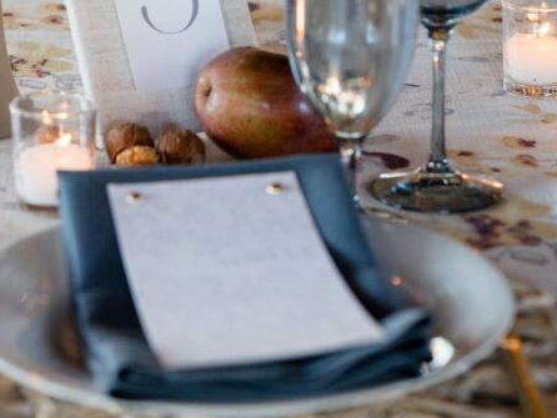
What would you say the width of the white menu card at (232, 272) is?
roughly 10.5 cm

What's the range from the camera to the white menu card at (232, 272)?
roughly 116.4 cm

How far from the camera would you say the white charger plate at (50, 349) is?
roughly 112.5 cm

